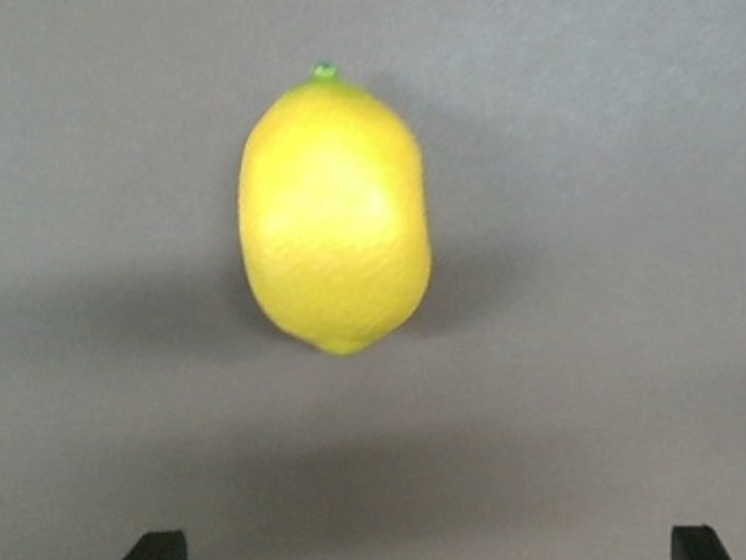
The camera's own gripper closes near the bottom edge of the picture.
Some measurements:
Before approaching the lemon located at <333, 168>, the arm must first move 3.2cm left and 7.2cm up.
